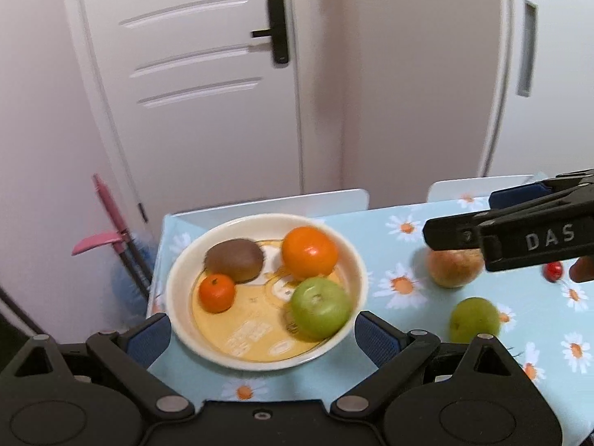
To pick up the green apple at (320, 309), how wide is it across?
2.1 inches.

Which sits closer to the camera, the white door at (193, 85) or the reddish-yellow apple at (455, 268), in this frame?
The reddish-yellow apple.

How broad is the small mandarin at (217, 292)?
1.5 inches.

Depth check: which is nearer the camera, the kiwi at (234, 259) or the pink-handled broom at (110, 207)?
The kiwi.

